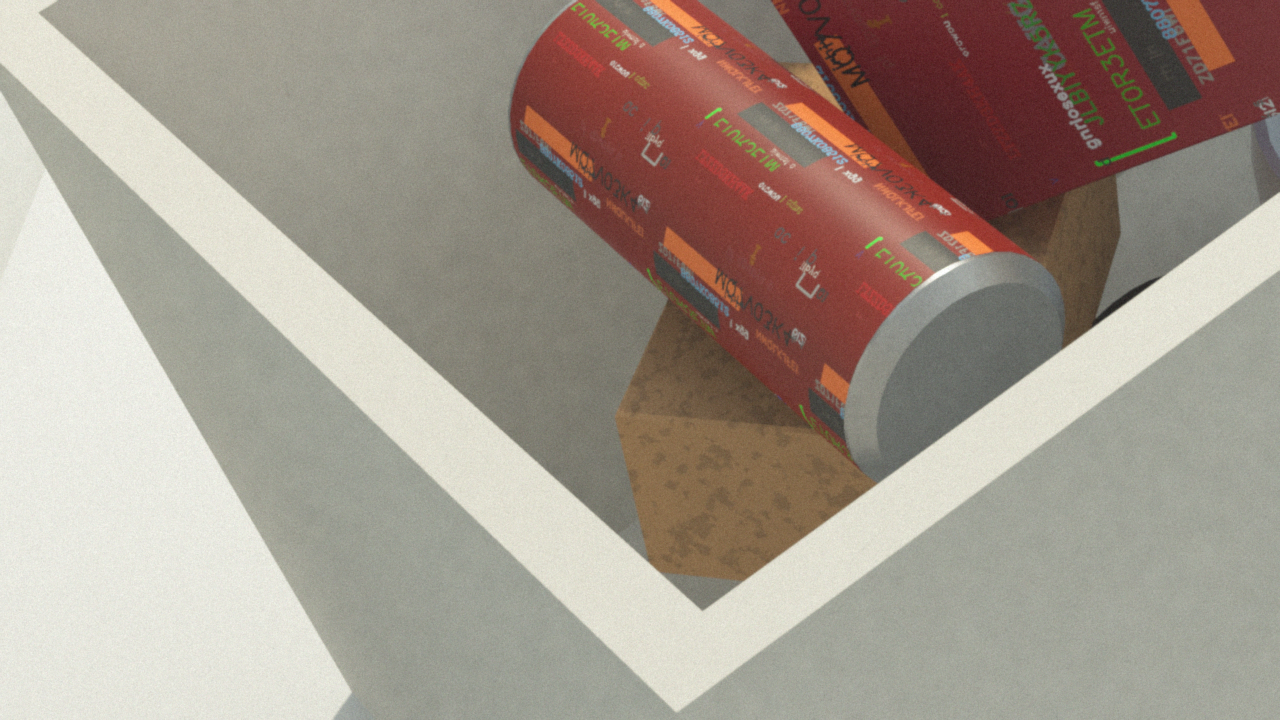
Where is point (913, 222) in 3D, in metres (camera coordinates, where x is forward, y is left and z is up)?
(0.581, -0.053, 0.026)

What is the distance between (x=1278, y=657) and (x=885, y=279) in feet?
0.38

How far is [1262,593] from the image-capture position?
19.10 inches

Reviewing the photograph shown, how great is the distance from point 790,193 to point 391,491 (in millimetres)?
111

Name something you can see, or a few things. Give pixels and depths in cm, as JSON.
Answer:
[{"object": "can", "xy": [781, 225], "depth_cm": 59.1}]

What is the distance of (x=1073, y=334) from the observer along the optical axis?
0.68 metres

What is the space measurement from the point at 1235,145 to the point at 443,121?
0.24m

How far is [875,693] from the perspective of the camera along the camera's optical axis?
448 mm

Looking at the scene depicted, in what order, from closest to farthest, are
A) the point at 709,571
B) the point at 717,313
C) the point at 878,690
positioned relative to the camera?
the point at 878,690
the point at 717,313
the point at 709,571

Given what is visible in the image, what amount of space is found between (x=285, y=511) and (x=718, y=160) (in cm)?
14.1

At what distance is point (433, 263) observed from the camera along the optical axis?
0.73 meters

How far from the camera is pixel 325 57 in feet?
2.27

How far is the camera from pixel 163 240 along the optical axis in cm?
58.8

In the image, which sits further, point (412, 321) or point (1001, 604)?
point (412, 321)

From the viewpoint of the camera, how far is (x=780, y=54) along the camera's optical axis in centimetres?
75.8

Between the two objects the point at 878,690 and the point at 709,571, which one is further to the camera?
the point at 709,571

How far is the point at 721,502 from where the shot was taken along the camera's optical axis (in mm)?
642

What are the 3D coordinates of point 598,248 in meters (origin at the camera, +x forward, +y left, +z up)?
(0.754, 0.010, 0.028)
